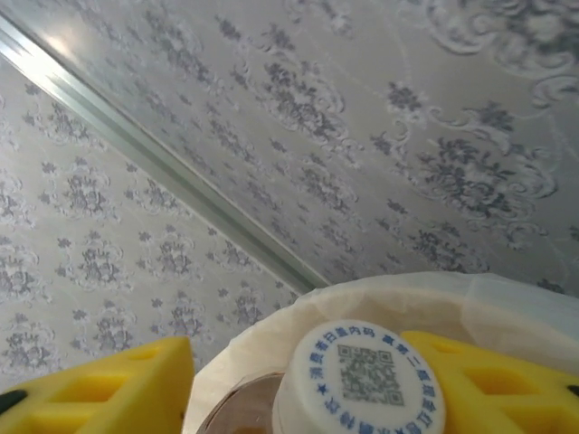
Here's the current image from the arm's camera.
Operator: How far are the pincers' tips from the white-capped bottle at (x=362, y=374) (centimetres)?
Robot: 3 cm
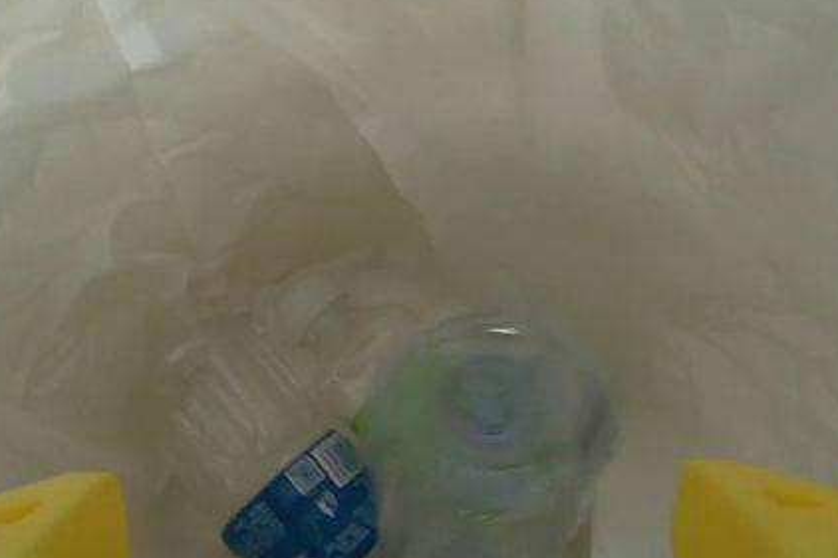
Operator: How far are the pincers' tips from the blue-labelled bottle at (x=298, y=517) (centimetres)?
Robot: 23 cm
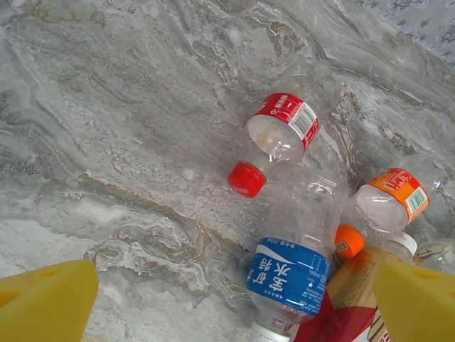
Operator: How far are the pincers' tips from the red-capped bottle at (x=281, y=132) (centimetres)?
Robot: 16 cm
